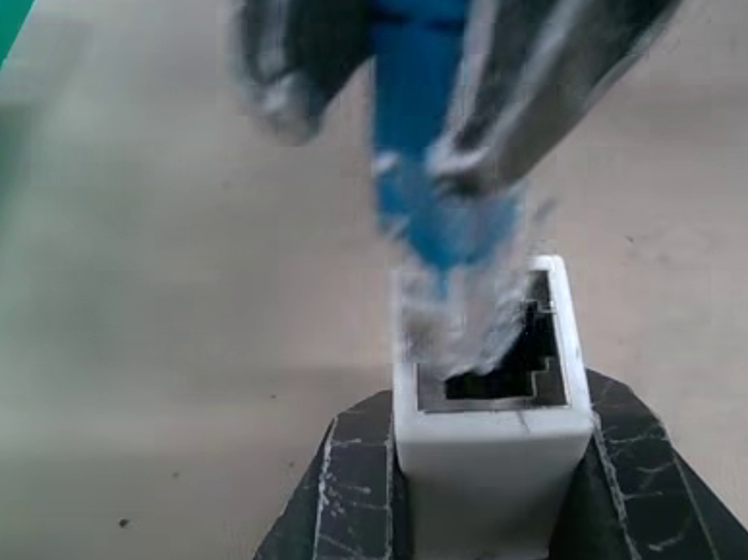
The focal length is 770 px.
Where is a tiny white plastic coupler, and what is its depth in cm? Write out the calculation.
Position in the image: (488, 427)
Opposite edges: (394, 433), (590, 398)
Span in the image = √((590 - 394)² + (433 - 398)²) = 199 px
Real span ≈ 1.8 cm
Distance = focal length × real span / span in the image = 770 × 1.8 / 199 = 7.0 cm
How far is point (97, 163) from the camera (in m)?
0.126
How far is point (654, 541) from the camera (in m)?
0.064
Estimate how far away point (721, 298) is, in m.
0.104
